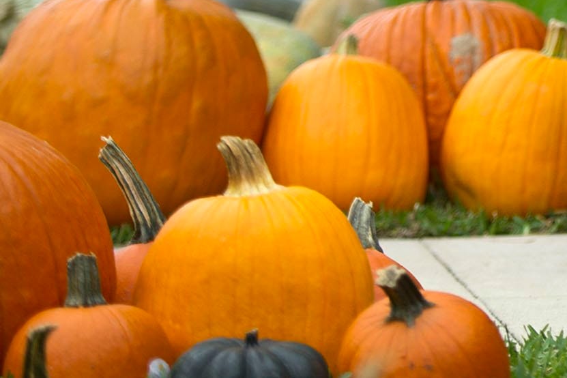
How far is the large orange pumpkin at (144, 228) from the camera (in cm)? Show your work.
Edges: (111, 137), (131, 303)
Real size ≈ 26.6 cm
Apparent size = √((131 − 111)² + (303 − 137)²) = 167 px
Focal length ≈ 3290 px
Distance = focal length × real size ÷ apparent size = 3290 × 26.6 ÷ 167 = 524.0 cm
